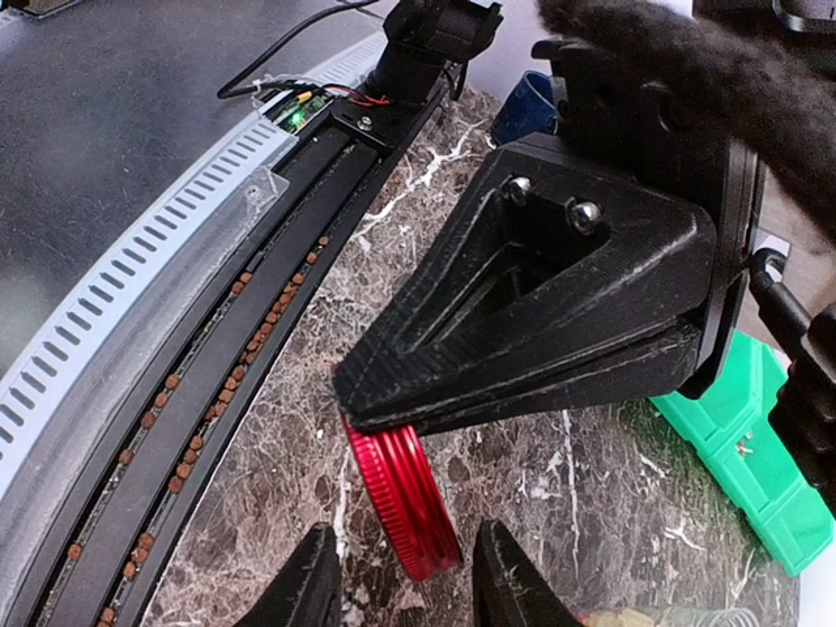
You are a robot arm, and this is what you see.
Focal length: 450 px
1. If the robot grabbed the red lid at pixel (406, 497) when it meant to grab the candies at pixel (237, 379), did it err to the left or right?
Right.
2. If the red lid at pixel (406, 497) tows the candies at pixel (237, 379) behind it, which way is the pair heading in the image, right or left?
Right.
3. Under the rule 'ignore the black rail at pixel (328, 171) unless it is the farther of it and the candies at pixel (237, 379) from the lens', is the black rail at pixel (328, 171) ignored?
No.
